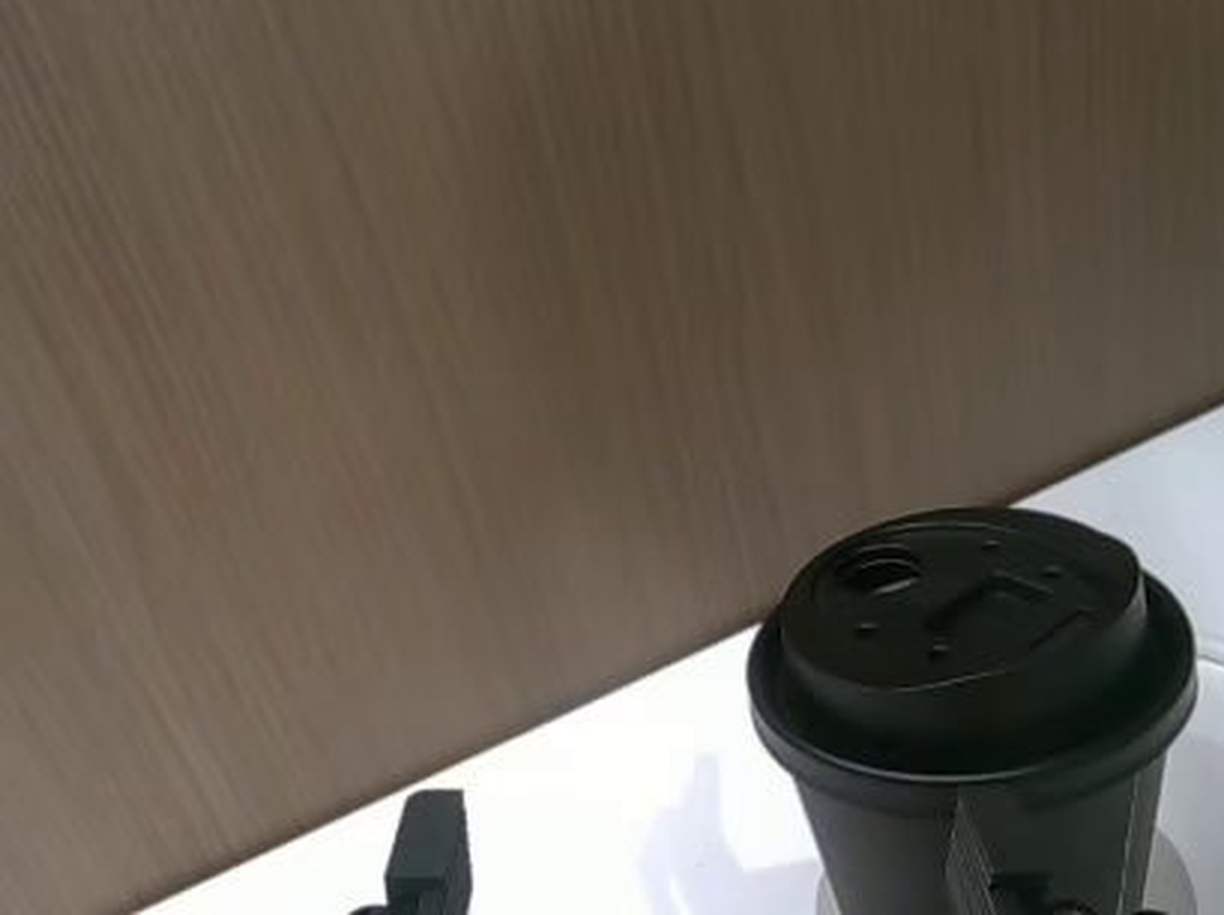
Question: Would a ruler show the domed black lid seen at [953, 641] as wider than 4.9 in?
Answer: No.

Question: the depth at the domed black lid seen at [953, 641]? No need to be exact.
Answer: 0.21 m.

